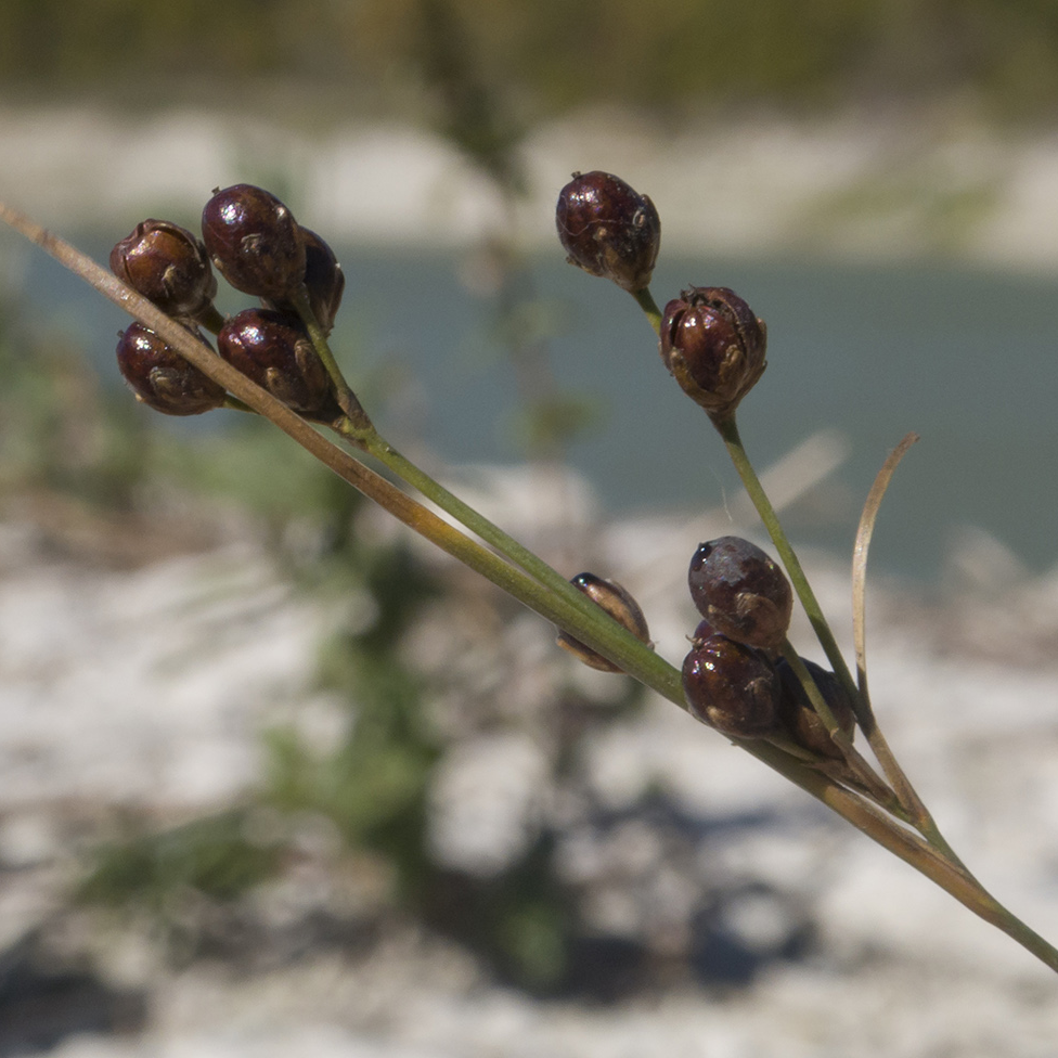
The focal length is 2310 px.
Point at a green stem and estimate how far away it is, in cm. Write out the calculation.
Position in the image: (822, 621)
Opposite edges: (719, 417), (925, 830)
Span in pixels = √((925 − 719)² + (830 − 417)²) = 462 px
Physical span ≈ 1.0 cm
Distance from the camera = focal length × physical span ÷ span in pixels = 2310 × 1.0 ÷ 462 = 5.0 cm
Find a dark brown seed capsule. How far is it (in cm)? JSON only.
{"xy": [712, 346], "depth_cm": 5.2}
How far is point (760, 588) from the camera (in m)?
0.051
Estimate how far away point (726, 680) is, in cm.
5.0
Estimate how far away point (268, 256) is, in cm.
5.1
